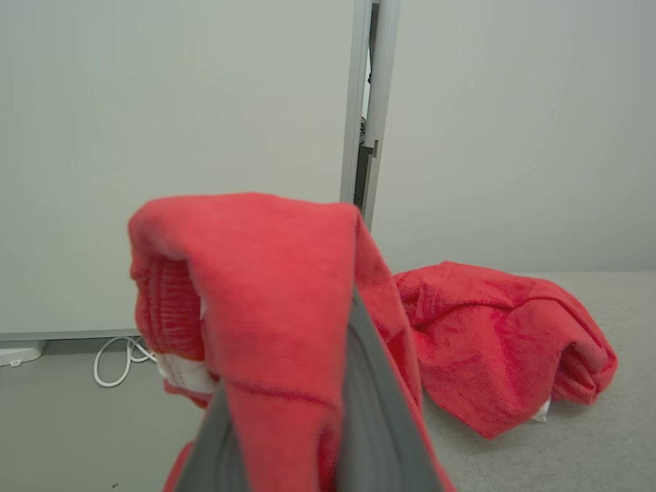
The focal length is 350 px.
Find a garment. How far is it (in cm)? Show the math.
Pixel: (515, 350)
Edge pixels: (493, 269), (531, 417)
Size in pixels = sqrt((531 - 493)^2 + (417 - 269)^2) = 153 px
True size: about 11.7 cm
Distance = focal length * true size / size in pixels = 350 * 11.7 / 153 = 26.8 cm
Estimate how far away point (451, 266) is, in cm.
32.8
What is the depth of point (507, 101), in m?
0.683
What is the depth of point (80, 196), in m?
0.652
